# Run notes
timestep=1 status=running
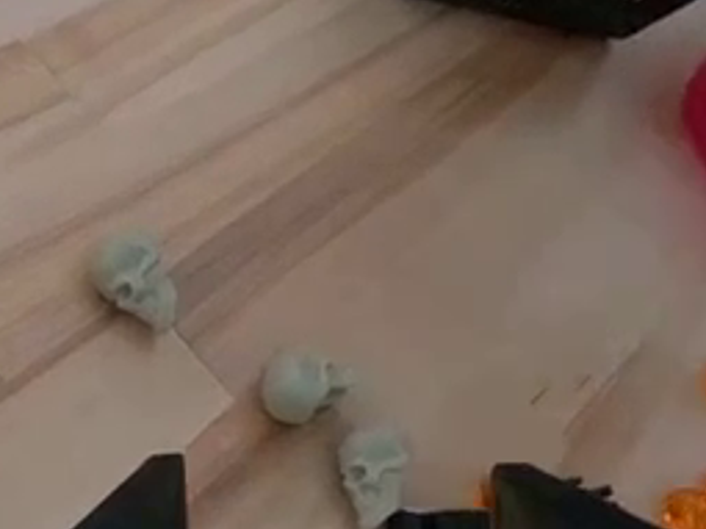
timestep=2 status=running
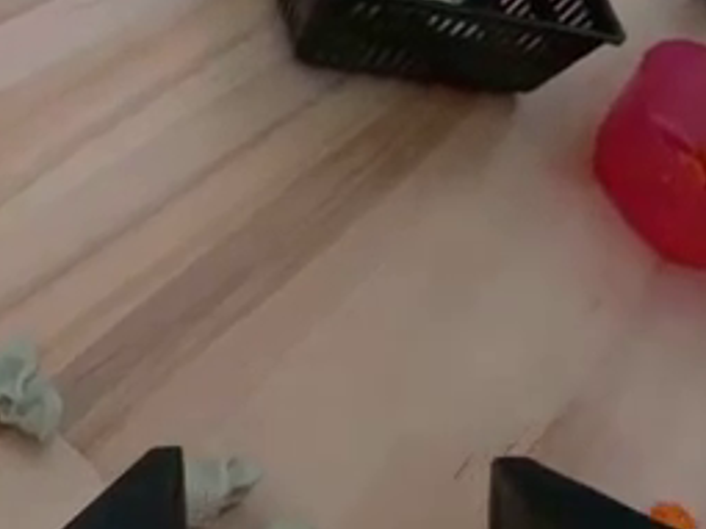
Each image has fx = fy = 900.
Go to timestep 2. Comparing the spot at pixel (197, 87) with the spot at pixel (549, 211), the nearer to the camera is the spot at pixel (197, 87).
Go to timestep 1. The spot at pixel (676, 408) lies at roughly 14.3 inches from the camera.
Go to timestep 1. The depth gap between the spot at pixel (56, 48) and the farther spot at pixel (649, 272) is 3.4 inches.
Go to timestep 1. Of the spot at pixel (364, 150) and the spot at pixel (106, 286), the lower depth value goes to the spot at pixel (106, 286).
